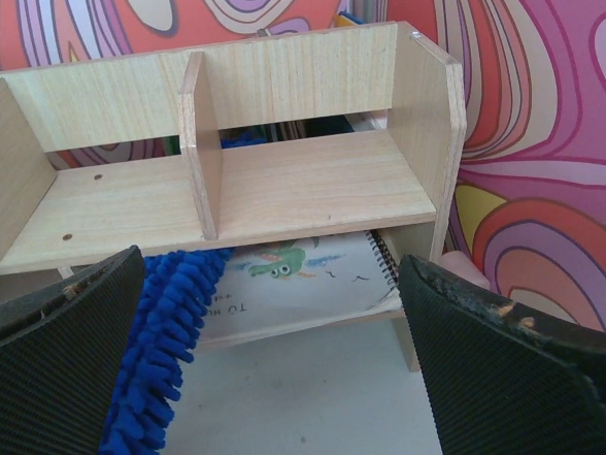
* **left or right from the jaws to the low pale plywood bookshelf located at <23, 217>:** Left.
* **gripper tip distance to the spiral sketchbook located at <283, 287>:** 287 millimeters.
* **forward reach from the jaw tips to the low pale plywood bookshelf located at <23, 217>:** 152 millimeters.
